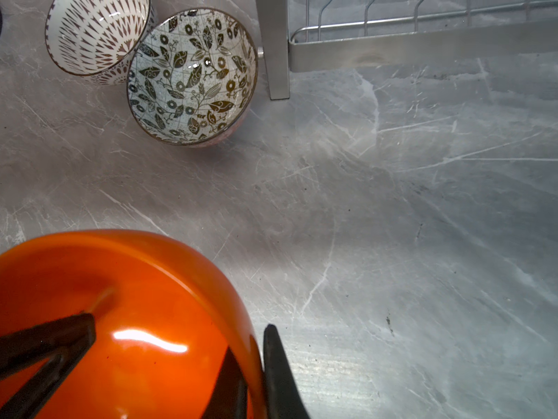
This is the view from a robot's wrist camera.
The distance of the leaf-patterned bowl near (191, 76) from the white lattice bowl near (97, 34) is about 12.3 centimeters.
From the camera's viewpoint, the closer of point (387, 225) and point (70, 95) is point (387, 225).
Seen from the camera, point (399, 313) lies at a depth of 21.2 centimeters.
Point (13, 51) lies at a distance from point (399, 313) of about 53.6 centimeters.
